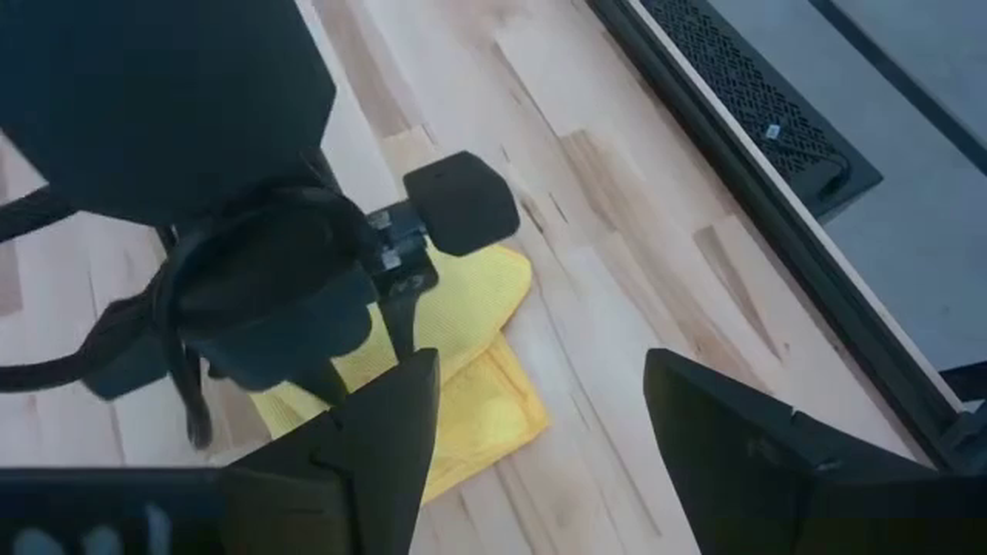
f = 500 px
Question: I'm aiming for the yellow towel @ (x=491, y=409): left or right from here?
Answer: Left.

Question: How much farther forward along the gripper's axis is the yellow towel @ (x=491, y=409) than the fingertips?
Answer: 169 millimeters ahead.

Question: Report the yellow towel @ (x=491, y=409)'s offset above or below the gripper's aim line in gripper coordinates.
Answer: It's 129 millimeters down.

